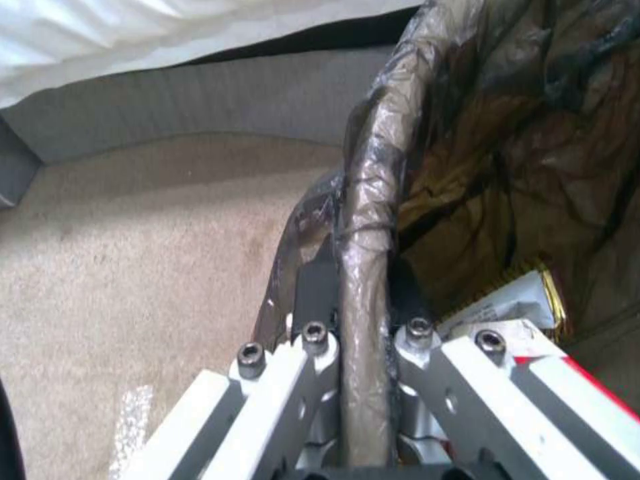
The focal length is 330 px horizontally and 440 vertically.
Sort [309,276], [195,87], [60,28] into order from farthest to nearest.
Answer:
[195,87], [60,28], [309,276]

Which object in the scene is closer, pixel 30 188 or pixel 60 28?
pixel 60 28

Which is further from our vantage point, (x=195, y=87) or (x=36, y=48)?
(x=195, y=87)

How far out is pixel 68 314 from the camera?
0.582 metres

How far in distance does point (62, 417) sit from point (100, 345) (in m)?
0.092

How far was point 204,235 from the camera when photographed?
25.09 inches

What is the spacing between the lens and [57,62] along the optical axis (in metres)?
0.476

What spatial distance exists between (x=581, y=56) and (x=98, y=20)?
530mm

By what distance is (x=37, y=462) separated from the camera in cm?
47.9

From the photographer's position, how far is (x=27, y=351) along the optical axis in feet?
1.824

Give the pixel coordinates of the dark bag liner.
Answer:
(509,133)

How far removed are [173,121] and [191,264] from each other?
0.273m

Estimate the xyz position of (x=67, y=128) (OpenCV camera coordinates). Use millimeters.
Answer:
(-538, -178, 696)

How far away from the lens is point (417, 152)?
0.124 m

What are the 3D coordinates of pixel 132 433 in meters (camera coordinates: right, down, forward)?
(-0.281, 0.219, 0.488)

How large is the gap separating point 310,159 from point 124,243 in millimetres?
392

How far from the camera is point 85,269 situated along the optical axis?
0.621 meters

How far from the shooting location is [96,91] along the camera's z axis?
652 millimetres
